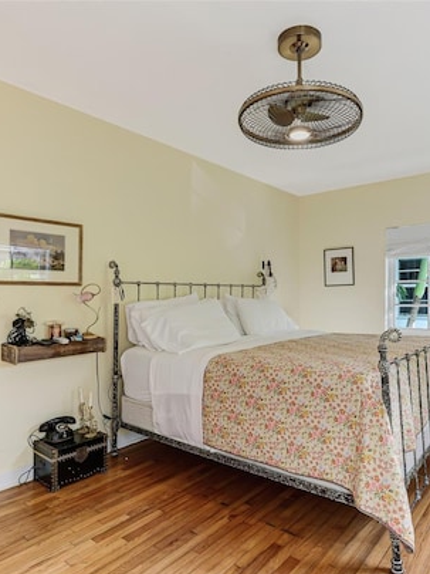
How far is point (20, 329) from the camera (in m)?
2.611
